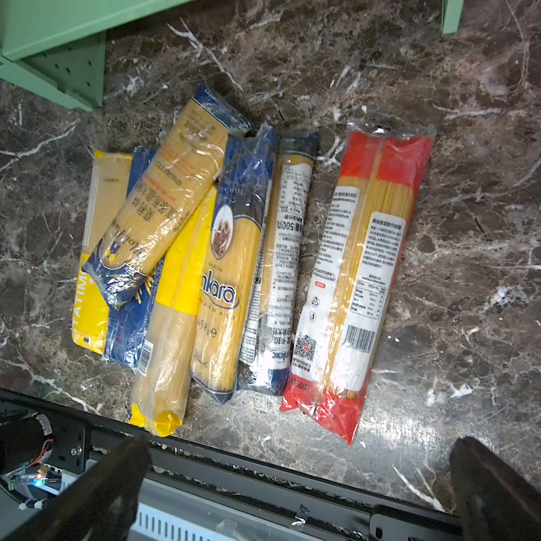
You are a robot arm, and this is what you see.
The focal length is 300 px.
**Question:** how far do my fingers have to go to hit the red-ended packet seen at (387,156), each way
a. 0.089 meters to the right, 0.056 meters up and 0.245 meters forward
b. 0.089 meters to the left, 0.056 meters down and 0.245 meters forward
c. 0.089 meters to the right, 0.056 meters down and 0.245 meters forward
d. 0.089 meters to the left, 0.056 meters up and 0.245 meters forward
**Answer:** a

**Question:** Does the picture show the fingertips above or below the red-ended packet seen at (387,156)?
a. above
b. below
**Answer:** b

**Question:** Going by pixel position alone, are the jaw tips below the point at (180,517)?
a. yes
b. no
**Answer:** b

